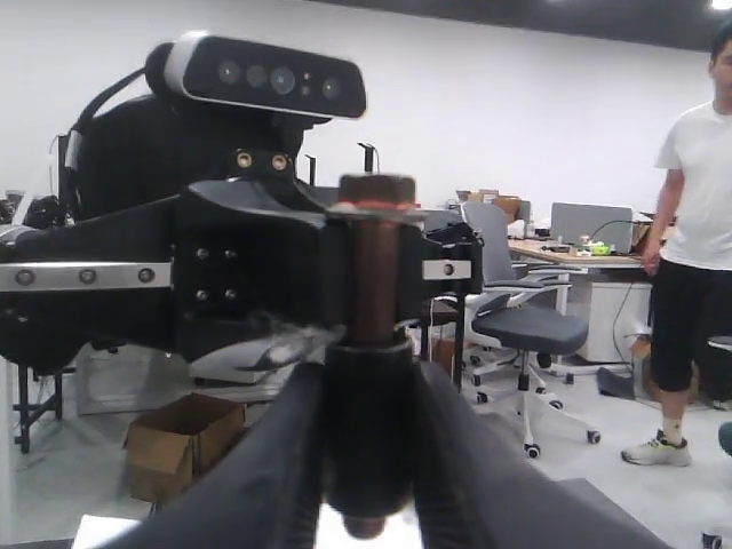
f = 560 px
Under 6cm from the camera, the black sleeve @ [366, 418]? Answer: no
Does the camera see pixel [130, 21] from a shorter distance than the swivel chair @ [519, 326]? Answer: no
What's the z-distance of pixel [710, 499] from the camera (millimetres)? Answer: Approximately 2090mm.
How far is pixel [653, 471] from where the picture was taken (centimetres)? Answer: Roughly 228.5cm.
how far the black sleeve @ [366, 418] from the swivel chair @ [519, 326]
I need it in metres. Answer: About 2.629m, straight-line.
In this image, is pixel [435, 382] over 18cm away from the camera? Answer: no
